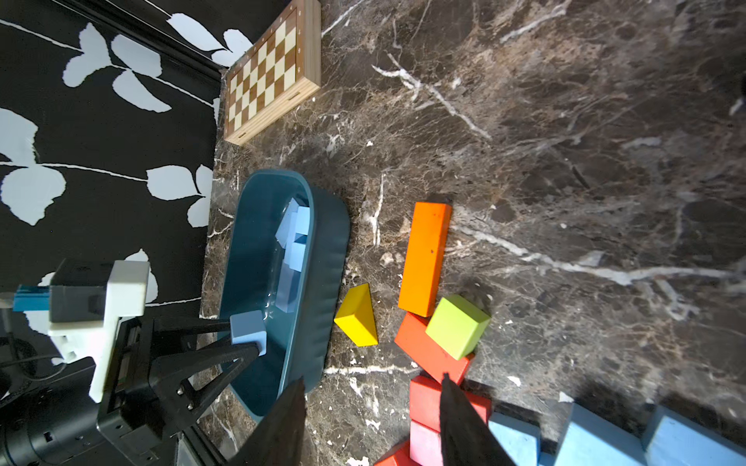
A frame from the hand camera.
<question>If you read the image row by row starting at the top edge, which of the blue block at [677, 442] or the lime-green cube at [457, 326] comes up first? Answer in JSON.</question>
<answer>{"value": "the lime-green cube"}</answer>
<question>In the OpenGL convention, where the camera looks down the negative z axis, which object has the more negative z value, the long orange brick at [431, 217] or the blue block at [677, 442]? Answer in JSON.</question>
<answer>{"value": "the long orange brick"}</answer>
<question>Would a person facing the camera see the blue block at [677, 442] to the right of the lime-green cube at [457, 326]? Answer in JSON.</question>
<answer>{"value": "no"}</answer>
<question>Were the long orange brick at [431, 217] swapped with the blue block at [677, 442], would the long orange brick at [431, 217] move toward the right side of the frame? Answer in JSON.</question>
<answer>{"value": "yes"}</answer>
